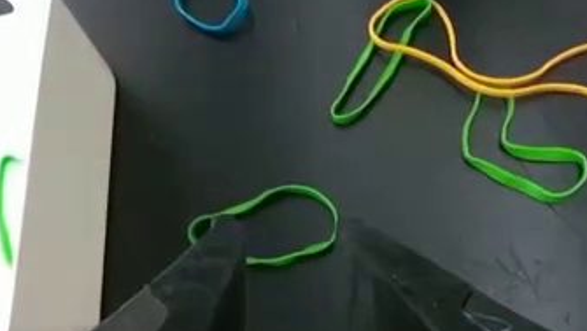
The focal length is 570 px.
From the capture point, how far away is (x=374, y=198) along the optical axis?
277 mm

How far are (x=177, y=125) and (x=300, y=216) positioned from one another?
0.286ft

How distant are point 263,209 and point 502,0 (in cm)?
16.2

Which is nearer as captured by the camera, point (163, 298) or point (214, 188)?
point (163, 298)

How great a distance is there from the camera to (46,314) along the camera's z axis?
229 millimetres

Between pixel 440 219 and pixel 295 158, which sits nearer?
pixel 440 219

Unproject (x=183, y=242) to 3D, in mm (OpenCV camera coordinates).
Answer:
(-57, 39, 287)

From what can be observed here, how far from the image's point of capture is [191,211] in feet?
0.958

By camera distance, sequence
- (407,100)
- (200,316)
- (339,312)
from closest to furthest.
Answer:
(200,316), (339,312), (407,100)

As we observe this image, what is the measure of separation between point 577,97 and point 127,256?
232 mm

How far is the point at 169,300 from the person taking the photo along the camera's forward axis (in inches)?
2.78

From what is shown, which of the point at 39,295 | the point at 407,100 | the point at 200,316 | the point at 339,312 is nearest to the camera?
the point at 200,316

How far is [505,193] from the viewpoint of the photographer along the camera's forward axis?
0.266m

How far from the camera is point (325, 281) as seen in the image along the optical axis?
0.268 m

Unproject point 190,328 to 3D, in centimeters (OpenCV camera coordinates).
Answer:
(-1.2, 1.8, 6.4)

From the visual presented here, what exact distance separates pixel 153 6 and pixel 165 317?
0.307 metres

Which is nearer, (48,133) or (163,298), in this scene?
(163,298)

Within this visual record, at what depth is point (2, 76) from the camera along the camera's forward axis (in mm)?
325

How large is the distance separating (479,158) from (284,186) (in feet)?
0.302

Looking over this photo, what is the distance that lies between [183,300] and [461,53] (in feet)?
0.829

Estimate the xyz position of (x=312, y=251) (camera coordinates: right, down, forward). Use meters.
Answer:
(0.008, 0.040, 0.270)

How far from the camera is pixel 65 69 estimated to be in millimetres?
263

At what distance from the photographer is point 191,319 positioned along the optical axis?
66 millimetres
